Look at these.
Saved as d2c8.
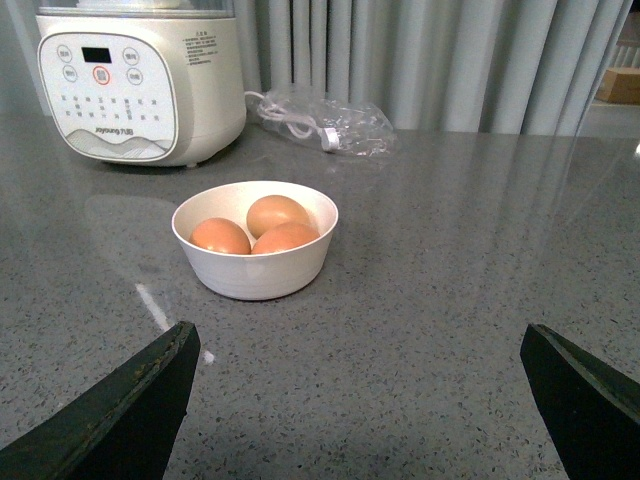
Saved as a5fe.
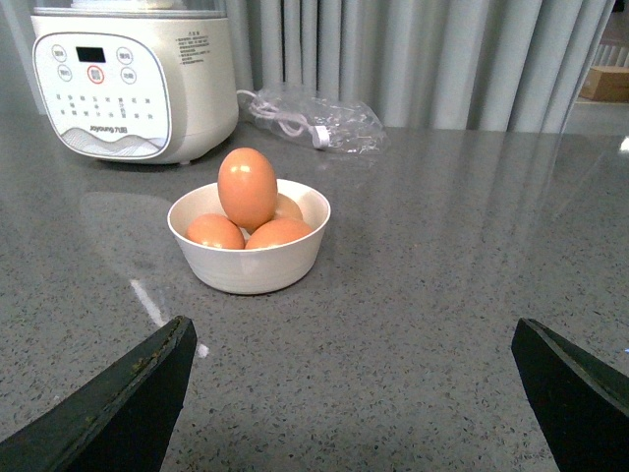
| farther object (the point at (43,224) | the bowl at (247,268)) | The point at (43,224). |
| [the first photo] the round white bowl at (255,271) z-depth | 9.9 inches. |
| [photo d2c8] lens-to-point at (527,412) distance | 8.1 inches. |
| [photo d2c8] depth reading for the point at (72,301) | 10.9 inches. |
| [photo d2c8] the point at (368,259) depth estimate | 12.9 inches. |
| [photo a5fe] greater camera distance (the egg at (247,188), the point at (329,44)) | The point at (329,44). |
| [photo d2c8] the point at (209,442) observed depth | 7.5 inches. |
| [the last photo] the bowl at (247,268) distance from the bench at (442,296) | 5.6 inches. |
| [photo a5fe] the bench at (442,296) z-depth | 11.2 inches. |
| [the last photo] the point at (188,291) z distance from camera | 11.1 inches. |
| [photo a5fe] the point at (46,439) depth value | 2.4 inches. |
